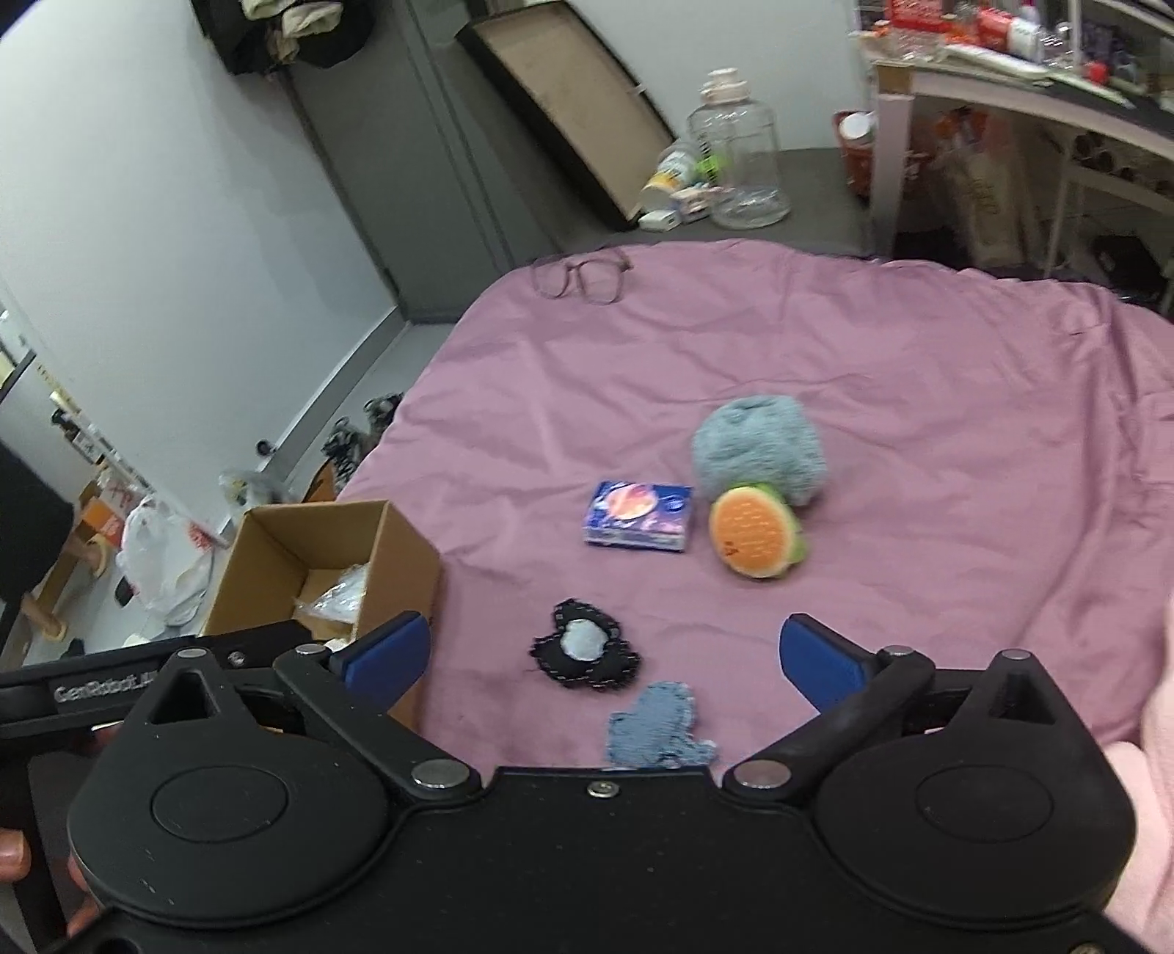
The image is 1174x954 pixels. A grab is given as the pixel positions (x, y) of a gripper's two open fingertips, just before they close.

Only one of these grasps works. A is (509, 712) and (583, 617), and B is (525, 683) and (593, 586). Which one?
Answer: B

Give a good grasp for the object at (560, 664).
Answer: [[551, 701], [604, 591]]

